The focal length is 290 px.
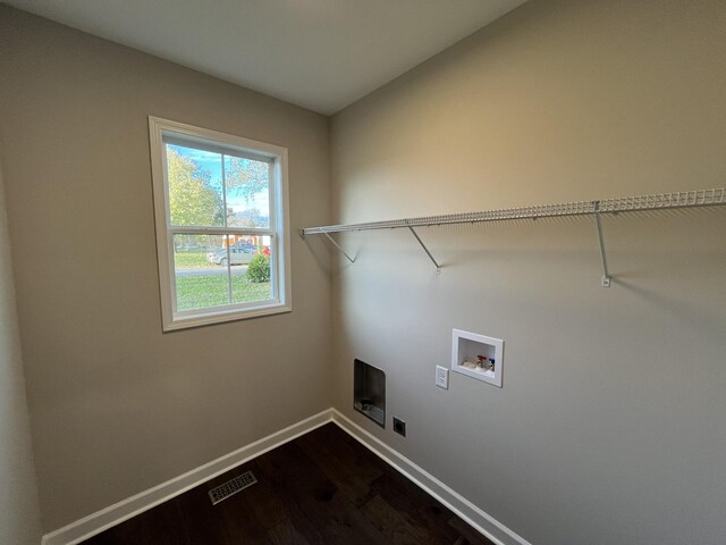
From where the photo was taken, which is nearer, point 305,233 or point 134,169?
point 134,169

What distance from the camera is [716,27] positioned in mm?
845

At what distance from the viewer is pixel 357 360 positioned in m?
2.24

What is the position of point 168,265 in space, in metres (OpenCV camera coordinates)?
(-1.12, -0.04, 1.66)

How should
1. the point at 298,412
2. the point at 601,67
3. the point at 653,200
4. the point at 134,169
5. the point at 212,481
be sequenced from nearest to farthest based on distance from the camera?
1. the point at 653,200
2. the point at 601,67
3. the point at 134,169
4. the point at 212,481
5. the point at 298,412

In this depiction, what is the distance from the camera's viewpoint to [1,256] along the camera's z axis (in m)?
1.13

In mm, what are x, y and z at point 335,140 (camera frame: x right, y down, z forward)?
(-218, -1039, 2258)

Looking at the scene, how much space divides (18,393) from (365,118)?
7.58ft

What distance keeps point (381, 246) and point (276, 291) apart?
0.89m

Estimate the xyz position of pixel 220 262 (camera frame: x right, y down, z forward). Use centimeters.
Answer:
(-96, -6, 193)

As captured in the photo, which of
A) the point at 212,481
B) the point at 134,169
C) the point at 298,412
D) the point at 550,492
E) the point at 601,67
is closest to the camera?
the point at 601,67

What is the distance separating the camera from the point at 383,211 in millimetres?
1906

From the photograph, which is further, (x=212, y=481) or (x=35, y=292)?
(x=212, y=481)

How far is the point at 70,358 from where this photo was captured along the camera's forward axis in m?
1.42

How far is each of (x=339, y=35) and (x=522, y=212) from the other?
1.22 meters

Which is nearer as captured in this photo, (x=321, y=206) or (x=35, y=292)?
(x=35, y=292)

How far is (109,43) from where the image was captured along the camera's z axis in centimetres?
144

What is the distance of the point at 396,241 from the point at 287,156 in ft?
3.37

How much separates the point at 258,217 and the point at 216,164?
419 mm

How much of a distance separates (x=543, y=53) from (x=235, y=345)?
226cm

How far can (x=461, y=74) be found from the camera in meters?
1.45

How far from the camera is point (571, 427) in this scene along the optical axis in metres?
1.19

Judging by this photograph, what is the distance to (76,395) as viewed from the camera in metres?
1.44
